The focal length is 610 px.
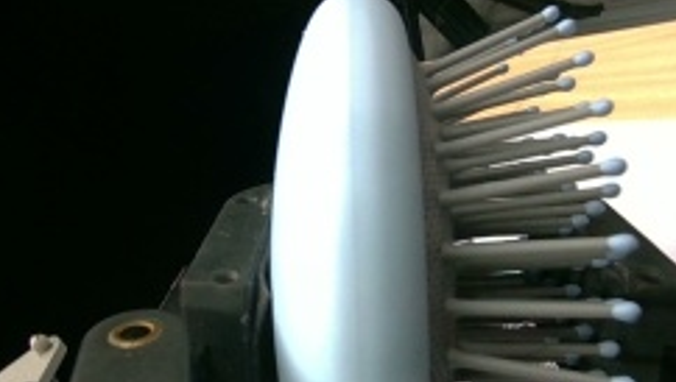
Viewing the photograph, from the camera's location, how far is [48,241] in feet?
3.632

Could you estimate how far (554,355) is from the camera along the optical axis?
0.256 feet

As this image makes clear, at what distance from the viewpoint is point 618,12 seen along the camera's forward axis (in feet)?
4.500

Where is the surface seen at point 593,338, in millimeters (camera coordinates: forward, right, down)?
(77, 33, 19)

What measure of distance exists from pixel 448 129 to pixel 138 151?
1.179m

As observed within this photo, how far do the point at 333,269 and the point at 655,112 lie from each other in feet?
1.306

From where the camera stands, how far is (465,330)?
8.2cm

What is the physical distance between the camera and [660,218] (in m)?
0.334

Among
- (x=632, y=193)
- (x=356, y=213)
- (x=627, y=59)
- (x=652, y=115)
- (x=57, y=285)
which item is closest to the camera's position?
(x=356, y=213)

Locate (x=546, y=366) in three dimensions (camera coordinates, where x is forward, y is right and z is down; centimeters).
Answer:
(7.6, 2.6, 2.2)

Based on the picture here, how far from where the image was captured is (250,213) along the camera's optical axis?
0.096 meters

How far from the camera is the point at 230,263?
0.263 ft

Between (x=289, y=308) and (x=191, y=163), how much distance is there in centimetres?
123.5

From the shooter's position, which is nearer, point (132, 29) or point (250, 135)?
point (132, 29)

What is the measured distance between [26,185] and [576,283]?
1.151 meters

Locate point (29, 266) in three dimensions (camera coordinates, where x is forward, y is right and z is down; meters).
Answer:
(1.092, -0.547, 0.134)

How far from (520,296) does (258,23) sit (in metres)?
1.341

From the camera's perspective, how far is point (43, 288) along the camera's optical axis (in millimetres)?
1110

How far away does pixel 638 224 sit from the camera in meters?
0.342

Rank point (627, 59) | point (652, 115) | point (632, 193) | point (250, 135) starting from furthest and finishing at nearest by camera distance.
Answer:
point (250, 135) > point (627, 59) > point (652, 115) > point (632, 193)

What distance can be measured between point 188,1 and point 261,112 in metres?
0.279

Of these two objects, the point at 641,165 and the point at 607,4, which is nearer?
the point at 641,165

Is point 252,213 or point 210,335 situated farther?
point 252,213
